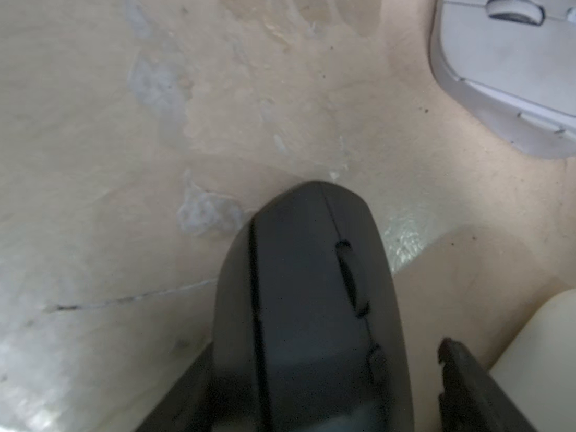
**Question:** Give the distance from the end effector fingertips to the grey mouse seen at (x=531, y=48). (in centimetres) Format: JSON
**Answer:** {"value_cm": 11.4}

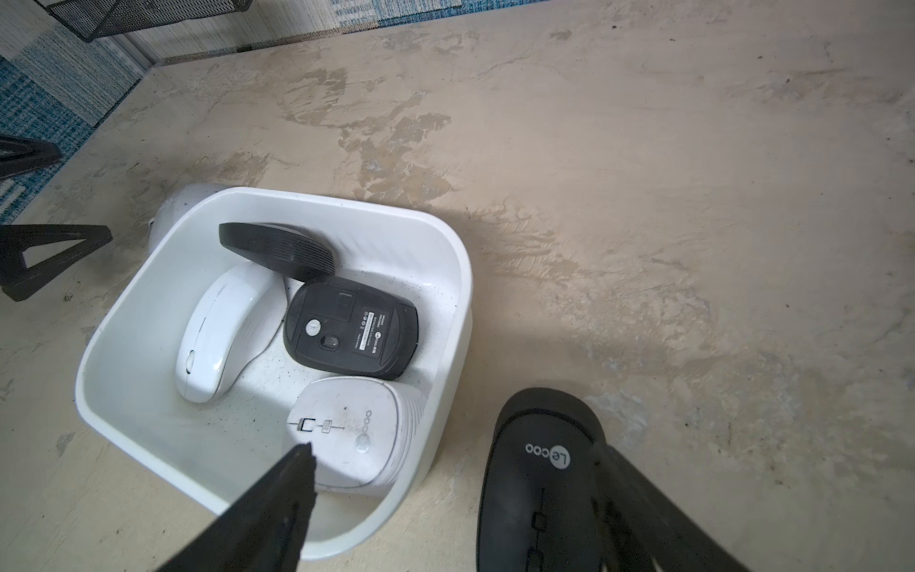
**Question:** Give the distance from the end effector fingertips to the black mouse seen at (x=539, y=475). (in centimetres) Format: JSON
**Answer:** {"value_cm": 7.9}

